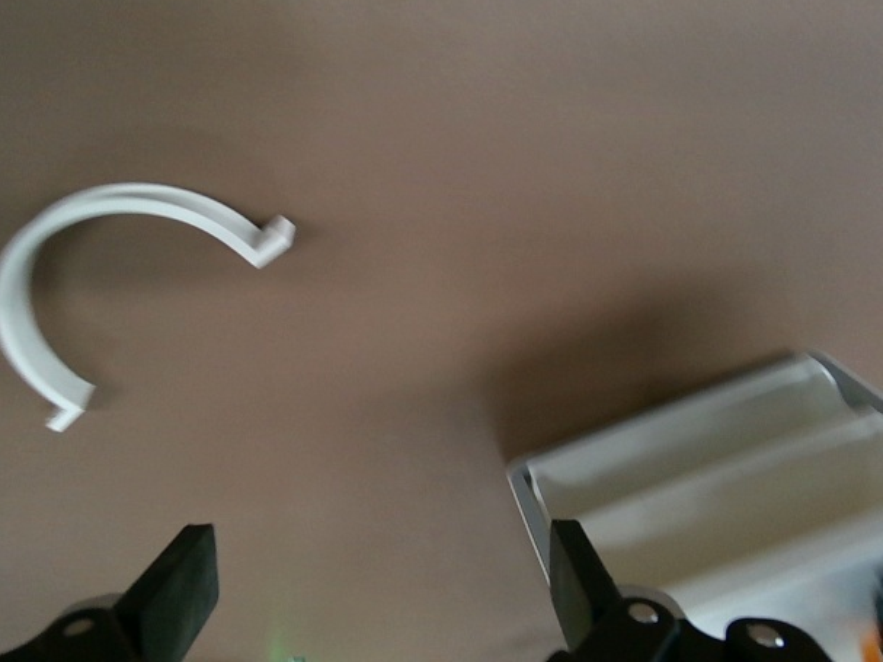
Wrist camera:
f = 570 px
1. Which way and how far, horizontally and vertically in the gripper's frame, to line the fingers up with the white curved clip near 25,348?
0.219 m left; 0.031 m up
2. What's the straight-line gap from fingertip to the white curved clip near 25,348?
0.273 m
